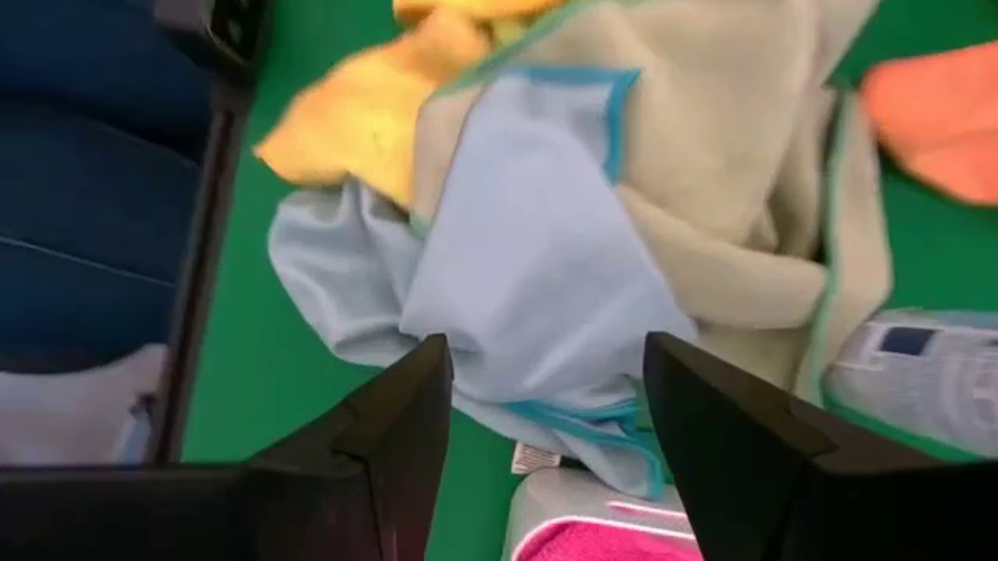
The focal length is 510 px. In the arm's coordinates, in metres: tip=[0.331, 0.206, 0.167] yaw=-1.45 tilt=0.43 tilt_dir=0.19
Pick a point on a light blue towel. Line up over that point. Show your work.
Light blue towel: pixel (527, 278)
Going straight down, the gripper lands at: (531, 345)
Gap right in the picture: about -0.002 m
Gap up in the picture: about 0.025 m
Picture right, in the arm's axes = (cos(yaw), sin(yaw)) = (cos(-1.45), sin(-1.45)) = (0.121, -0.993)
Picture up, in the arm's axes = (-sin(yaw), cos(yaw)) = (0.993, 0.121)
Move = gap right * picture right + gap up * picture up = -0.002 * (0.121, -0.993) + 0.025 * (0.993, 0.121) = (0.025, 0.005) m
Target = tip + move = (0.331, 0.206) + (0.025, 0.005) = (0.356, 0.211) m
Length of the move = sqrt(0.025^2 + 0.005^2) = 0.025 m
Lined up already (within 0.02 m)? 0.025 >= 0.02, so no
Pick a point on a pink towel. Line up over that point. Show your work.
Pink towel: pixel (573, 539)
Going straight down, the gripper lands at: (531, 345)
Gap right in the picture: about 0.021 m
Gap up in the picture: about -0.091 m
Picture right, in the arm's axes = (cos(yaw), sin(yaw)) = (cos(-1.45), sin(-1.45)) = (0.121, -0.993)
Picture up, in the arm's axes = (-sin(yaw), cos(yaw)) = (0.993, 0.121)
Move = gap right * picture right + gap up * picture up = 0.021 * (0.121, -0.993) + (-0.091) * (0.993, 0.121) = (-0.088, -0.032) m
Target = tip + move = (0.331, 0.206) + (-0.088, -0.032) = (0.243, 0.174) m
Length of the move = sqrt((-0.088)^2 + (-0.032)^2) = 0.094 m
Lined up already (within 0.02 m)? 0.094 >= 0.02, so no
